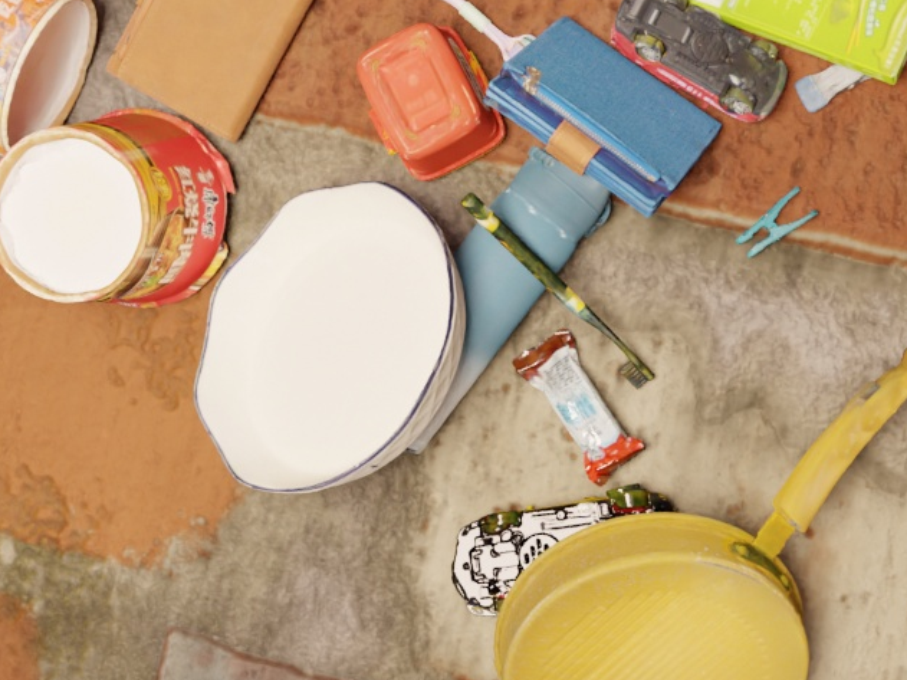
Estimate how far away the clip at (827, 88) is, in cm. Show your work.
Edge pixels: (805, 108), (861, 73)
Actual size parallel to the image plane ~ 4.4 cm
Size in the image = sqrt((861 - 805)**2 + (108 - 73)**2) = 66 px
Focal length ~ 1320 px
Distance from the camera = focal length * actual size / size in the image = 1320 * 4.4 / 66 = 88.0 cm
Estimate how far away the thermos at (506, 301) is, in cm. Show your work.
Edge pixels: (610, 193), (411, 446)
Actual size parallel to the image plane ~ 21.2 cm
Size in the image = sqrt((610 - 411)**2 + (446 - 193)**2) = 322 px
Distance from the camera = focal length * actual size / size in the image = 1320 * 21.2 / 322 = 86.9 cm
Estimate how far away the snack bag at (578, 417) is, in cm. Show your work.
Edge pixels: (536, 345), (617, 467)
Actual size parallel to the image plane ~ 9.7 cm
Size in the image = sqrt((617 - 536)**2 + (467 - 345)**2) = 146 px
Distance from the camera = focal length * actual size / size in the image = 1320 * 9.7 / 146 = 87.7 cm
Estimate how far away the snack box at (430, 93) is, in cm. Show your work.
Edge pixels: (396, 33), (462, 166)
Actual size parallel to the image plane ~ 9.7 cm
Size in the image = sqrt((462 - 396)**2 + (166 - 33)**2) = 148 px
Distance from the camera = focal length * actual size / size in the image = 1320 * 9.7 / 148 = 86.5 cm
